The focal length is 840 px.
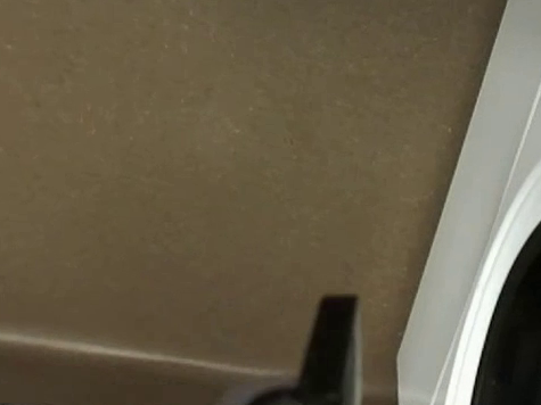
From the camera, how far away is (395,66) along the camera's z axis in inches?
37.13

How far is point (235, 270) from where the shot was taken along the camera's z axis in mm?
1094

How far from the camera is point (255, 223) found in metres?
1.058

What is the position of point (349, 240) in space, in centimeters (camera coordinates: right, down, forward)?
(10.0, 4.8, 105.9)

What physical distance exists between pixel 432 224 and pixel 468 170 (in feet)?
0.420

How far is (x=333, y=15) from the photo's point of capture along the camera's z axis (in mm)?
923

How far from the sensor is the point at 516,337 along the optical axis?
2.417 feet

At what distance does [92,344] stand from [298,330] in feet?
0.894

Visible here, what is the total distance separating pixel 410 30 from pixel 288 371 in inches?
20.05

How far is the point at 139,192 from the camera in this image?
1.052m

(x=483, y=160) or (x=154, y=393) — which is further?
(x=154, y=393)

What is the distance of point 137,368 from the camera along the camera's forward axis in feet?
3.794

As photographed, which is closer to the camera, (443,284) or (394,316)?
(443,284)

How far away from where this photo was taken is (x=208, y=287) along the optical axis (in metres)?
1.112

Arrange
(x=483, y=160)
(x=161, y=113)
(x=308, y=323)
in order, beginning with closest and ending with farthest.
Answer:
1. (x=483, y=160)
2. (x=161, y=113)
3. (x=308, y=323)

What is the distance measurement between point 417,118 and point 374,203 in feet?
0.404

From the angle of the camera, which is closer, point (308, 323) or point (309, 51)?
point (309, 51)

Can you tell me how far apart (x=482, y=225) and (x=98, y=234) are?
19.27 inches

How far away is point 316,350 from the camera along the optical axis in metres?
0.134

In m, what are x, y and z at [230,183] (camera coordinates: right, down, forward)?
(-0.045, -0.022, 1.035)

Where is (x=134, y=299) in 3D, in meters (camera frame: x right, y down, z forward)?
(-0.170, 0.127, 1.129)

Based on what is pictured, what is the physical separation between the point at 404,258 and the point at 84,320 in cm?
42.6

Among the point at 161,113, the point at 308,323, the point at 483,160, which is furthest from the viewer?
the point at 308,323
